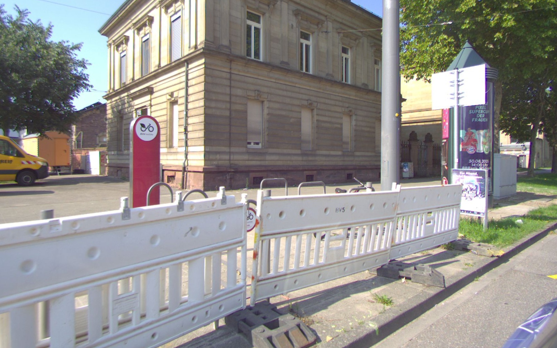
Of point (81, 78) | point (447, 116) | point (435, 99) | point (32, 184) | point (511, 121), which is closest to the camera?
point (435, 99)

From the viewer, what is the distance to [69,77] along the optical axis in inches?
656

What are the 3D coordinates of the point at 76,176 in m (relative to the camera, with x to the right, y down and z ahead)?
(-12.46, 0.17, 20.10)

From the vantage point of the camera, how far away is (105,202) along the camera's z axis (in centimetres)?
959

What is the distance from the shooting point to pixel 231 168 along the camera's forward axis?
13869 mm

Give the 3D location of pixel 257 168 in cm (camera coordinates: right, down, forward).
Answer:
(-92, -23, 1489)

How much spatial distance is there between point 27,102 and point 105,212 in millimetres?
11869

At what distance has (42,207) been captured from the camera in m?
8.51

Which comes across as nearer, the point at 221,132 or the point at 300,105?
the point at 221,132

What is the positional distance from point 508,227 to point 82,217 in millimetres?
8915

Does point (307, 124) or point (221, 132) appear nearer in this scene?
point (221, 132)

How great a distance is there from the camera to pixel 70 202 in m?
9.48

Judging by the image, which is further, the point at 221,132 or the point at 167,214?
the point at 221,132

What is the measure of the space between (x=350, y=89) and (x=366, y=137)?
308cm

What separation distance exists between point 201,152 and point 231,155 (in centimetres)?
130

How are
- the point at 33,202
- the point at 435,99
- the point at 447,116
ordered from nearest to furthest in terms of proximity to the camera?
1. the point at 435,99
2. the point at 33,202
3. the point at 447,116

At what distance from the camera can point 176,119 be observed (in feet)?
50.7

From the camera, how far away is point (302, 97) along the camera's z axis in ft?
55.2

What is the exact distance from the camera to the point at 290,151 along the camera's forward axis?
53.7 ft

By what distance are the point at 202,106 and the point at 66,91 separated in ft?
29.1

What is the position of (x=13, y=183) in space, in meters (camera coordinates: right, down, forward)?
(-12.50, 0.44, 15.27)

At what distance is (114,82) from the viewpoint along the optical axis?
2140 cm

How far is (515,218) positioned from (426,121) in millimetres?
23759
